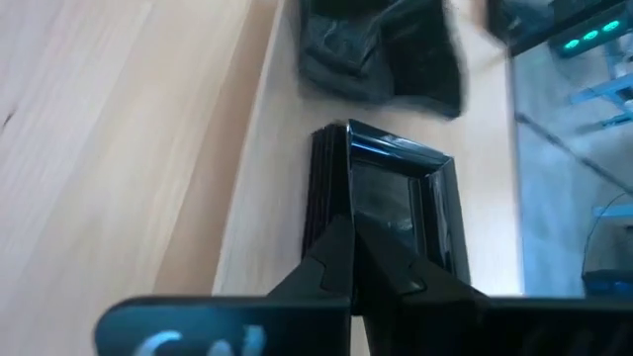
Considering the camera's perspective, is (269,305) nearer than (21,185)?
Yes

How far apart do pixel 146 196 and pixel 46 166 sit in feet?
0.132

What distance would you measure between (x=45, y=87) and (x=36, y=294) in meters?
0.087

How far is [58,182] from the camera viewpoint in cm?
13.6

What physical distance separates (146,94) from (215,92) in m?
0.036

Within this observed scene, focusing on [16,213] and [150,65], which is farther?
[150,65]

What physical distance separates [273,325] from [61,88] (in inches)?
6.44

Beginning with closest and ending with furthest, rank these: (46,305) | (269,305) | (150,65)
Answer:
(269,305)
(46,305)
(150,65)

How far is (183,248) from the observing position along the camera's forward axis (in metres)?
0.157

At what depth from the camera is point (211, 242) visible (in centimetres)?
16.5

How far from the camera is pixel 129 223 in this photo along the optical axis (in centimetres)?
14.7

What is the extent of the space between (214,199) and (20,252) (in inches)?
3.12

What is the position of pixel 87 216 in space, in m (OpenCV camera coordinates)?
(-0.099, 0.017, 0.139)

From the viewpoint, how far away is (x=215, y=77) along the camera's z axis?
18.5 centimetres

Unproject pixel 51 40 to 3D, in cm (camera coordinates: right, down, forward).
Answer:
(-11.9, -6.2, 14.4)

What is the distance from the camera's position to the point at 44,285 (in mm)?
126

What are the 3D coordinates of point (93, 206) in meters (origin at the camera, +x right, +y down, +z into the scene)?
(-0.098, 0.013, 0.141)

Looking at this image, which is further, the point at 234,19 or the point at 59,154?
the point at 234,19

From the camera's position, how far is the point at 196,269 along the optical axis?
15.8 cm

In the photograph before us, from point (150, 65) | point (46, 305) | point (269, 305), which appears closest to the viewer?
point (269, 305)

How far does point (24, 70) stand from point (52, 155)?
0.038 meters

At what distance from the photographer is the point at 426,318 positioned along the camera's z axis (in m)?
0.047

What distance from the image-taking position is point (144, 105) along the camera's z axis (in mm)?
161
